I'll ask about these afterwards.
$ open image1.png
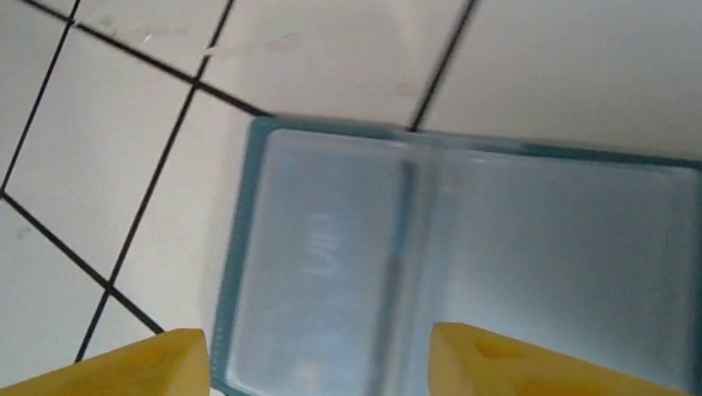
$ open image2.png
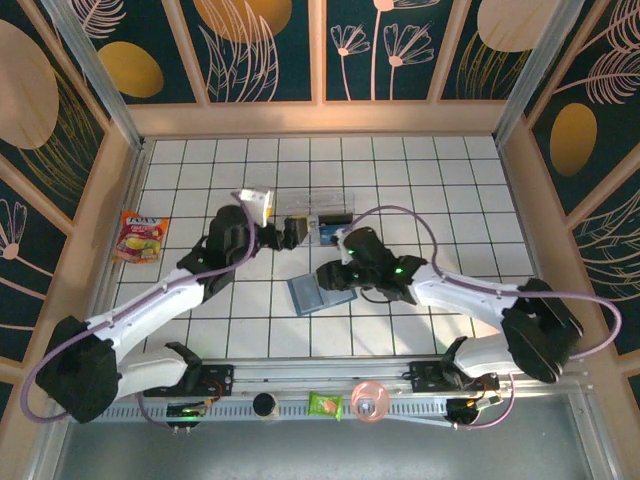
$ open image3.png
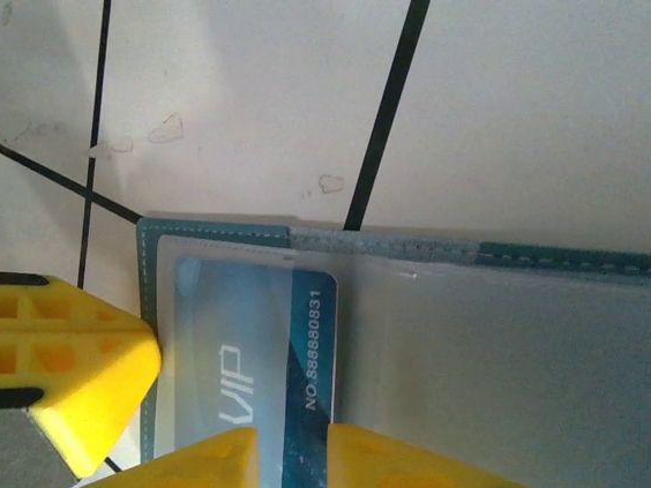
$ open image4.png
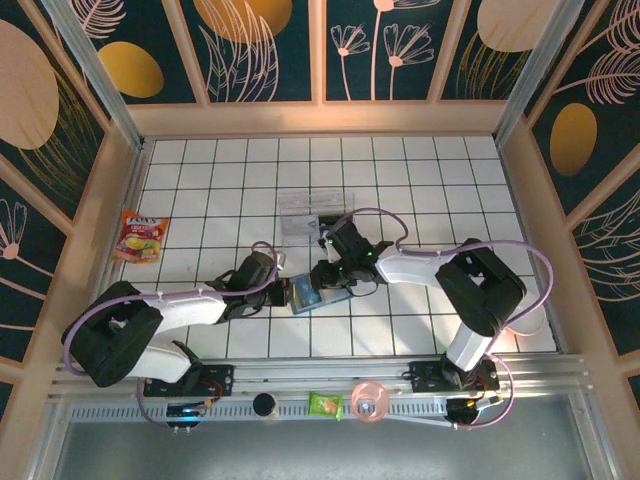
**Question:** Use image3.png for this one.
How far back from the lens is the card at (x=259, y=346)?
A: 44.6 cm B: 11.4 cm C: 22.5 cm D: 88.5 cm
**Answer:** B

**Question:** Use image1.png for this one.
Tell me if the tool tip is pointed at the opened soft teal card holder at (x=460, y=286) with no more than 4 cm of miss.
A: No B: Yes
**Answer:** A

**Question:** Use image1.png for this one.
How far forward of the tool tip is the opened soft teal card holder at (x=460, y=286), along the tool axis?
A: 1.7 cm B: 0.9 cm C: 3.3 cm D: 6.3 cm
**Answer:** D

